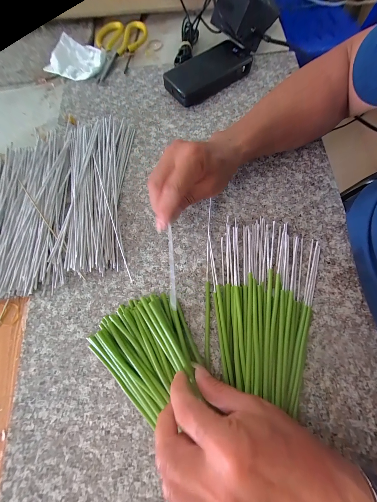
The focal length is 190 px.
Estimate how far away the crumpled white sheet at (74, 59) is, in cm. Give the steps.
Opposite edges: (52, 51), (99, 71)
Physical span ~ 10.2 cm
Span in the image = sqrt((99 - 52)**2 + (71 - 51)**2) = 51 px
Depth = focal length * physical span / span in the image = 190 * 10.2 / 51 = 38.0 cm
